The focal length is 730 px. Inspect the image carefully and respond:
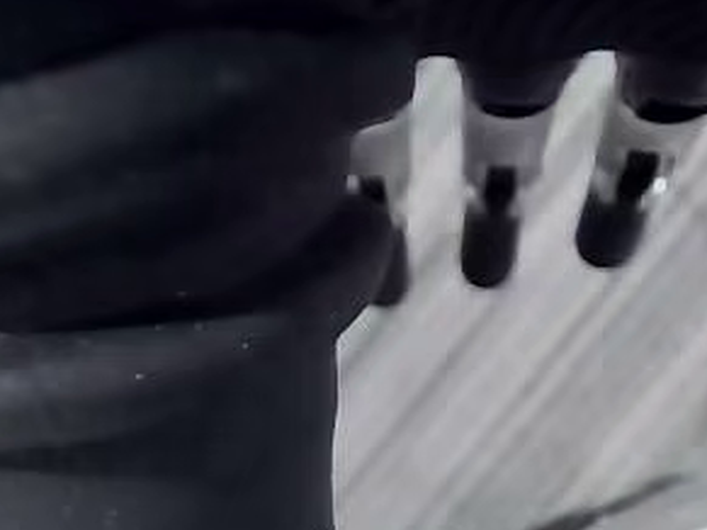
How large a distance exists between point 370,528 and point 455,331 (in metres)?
0.184

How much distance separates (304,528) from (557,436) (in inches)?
21.01

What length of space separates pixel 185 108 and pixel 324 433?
0.037 meters

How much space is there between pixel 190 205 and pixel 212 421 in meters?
0.019

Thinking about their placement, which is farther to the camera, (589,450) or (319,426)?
(589,450)

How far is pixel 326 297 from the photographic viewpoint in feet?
0.217

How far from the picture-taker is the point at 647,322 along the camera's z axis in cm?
56.6

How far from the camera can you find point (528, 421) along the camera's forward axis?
1.907 feet

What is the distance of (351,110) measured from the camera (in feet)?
0.205

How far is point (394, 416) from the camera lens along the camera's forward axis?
62.6 centimetres

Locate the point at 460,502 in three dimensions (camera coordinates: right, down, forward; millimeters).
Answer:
(88, 196, 585)

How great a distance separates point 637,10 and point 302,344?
5.5cm

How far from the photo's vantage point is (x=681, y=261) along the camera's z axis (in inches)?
22.41

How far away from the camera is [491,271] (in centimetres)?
17.1

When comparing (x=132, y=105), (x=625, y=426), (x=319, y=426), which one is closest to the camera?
(x=132, y=105)

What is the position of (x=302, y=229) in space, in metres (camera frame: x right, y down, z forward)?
(-0.004, -0.003, 0.063)

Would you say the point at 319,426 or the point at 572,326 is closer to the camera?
the point at 319,426

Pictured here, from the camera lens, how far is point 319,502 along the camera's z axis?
0.078 m

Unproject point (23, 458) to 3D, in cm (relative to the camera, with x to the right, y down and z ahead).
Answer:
(-2.7, 1.6, 6.2)

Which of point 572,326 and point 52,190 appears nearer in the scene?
point 52,190

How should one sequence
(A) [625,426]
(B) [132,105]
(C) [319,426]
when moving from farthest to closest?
(A) [625,426] > (C) [319,426] > (B) [132,105]

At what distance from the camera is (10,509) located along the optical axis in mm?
65
